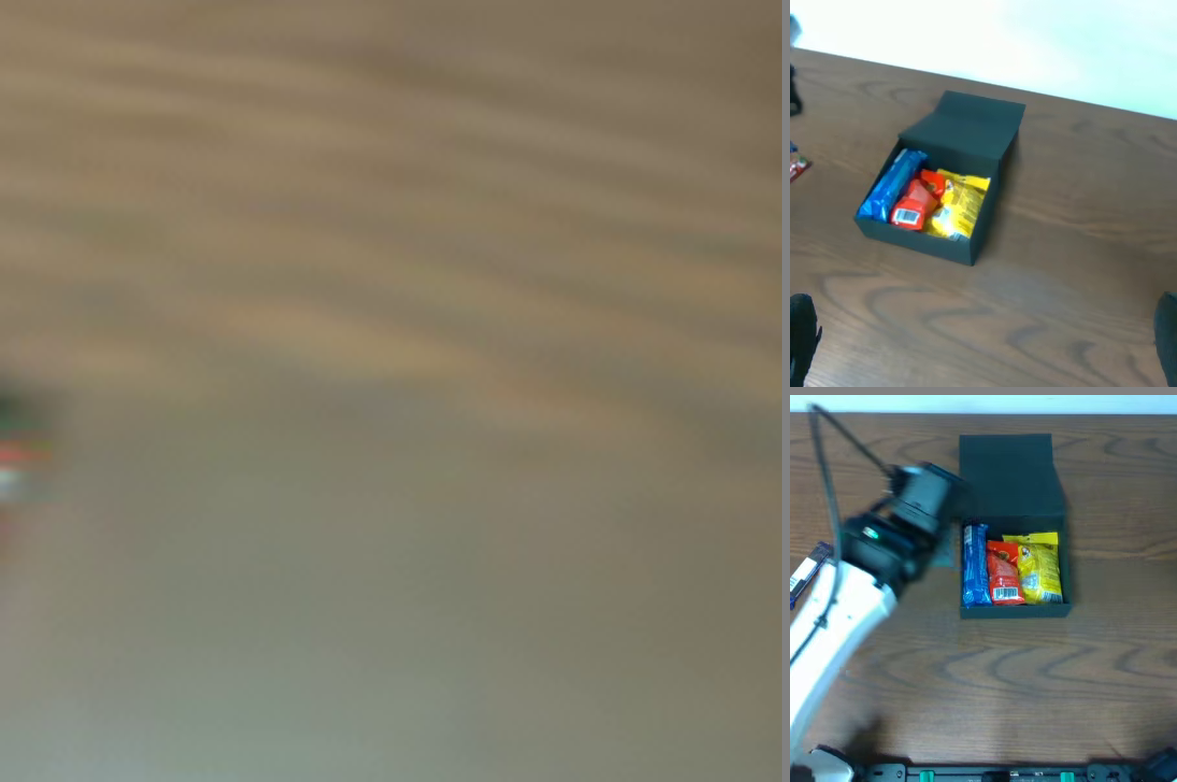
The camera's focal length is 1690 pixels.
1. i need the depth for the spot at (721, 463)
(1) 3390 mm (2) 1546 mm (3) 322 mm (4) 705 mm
(3)
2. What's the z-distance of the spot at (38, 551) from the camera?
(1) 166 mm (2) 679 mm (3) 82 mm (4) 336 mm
(4)
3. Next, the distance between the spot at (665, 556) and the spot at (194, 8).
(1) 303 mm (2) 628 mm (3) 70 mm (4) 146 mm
(4)
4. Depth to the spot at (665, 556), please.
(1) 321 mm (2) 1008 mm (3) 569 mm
(1)
